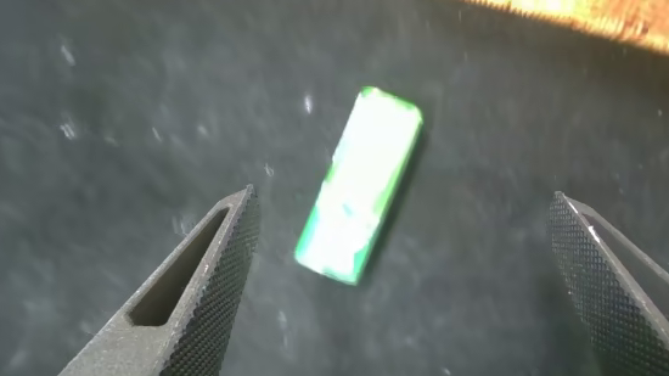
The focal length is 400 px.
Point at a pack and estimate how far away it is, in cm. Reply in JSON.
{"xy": [357, 184], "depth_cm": 17.3}
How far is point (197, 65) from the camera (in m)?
0.191
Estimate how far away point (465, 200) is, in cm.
19.0
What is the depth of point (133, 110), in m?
0.191
